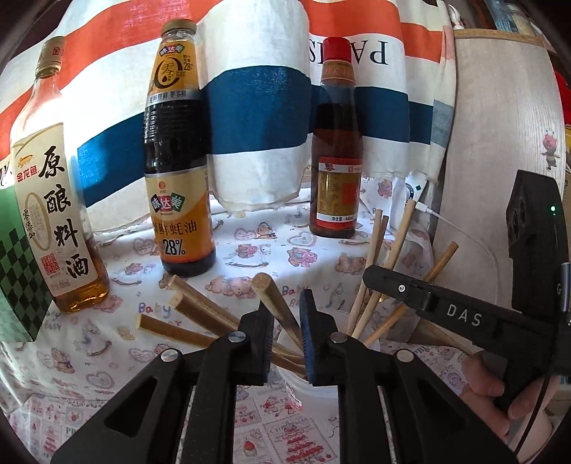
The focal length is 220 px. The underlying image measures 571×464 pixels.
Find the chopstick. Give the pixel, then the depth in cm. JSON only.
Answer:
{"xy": [277, 307], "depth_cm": 10.0}

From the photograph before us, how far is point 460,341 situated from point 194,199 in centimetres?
43.2

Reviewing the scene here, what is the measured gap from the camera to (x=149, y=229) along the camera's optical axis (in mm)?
229

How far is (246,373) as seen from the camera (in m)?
0.062

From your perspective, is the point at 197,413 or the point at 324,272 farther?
the point at 324,272

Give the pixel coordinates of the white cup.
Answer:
(311,389)

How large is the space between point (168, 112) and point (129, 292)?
0.159m

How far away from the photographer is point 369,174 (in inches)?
9.85

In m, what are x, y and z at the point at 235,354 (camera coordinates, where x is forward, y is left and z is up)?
(0.068, 0.017, -0.041)

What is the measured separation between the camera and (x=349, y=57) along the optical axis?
0.185 m

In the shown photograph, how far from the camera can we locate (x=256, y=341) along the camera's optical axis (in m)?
0.076

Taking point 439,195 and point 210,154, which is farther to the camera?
point 439,195

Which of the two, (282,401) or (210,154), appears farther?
(282,401)

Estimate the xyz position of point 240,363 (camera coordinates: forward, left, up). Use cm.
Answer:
(6.6, 1.5, -4.3)

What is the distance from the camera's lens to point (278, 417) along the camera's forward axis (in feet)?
0.605

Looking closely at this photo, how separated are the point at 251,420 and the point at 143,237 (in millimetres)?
247

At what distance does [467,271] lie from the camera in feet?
0.784

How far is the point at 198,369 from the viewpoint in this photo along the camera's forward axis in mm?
63

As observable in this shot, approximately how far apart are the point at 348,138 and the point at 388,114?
62 millimetres
